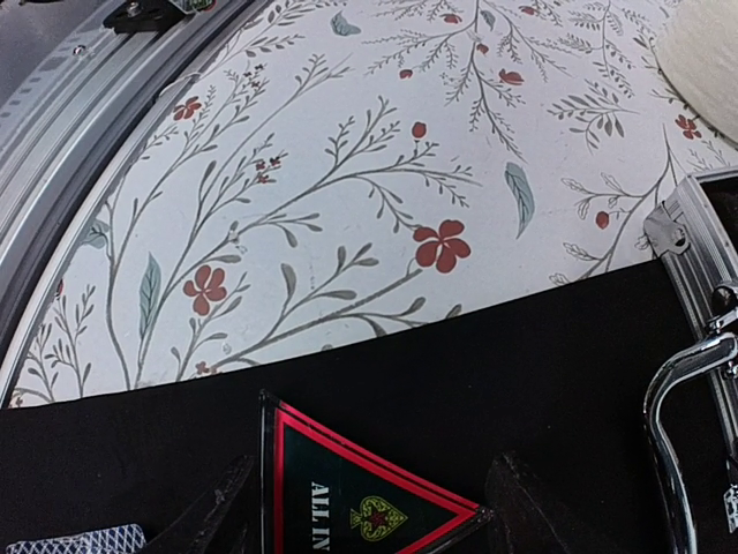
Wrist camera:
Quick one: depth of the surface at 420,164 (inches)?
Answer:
5.4 in.
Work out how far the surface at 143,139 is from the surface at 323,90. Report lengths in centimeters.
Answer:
8.3 cm.
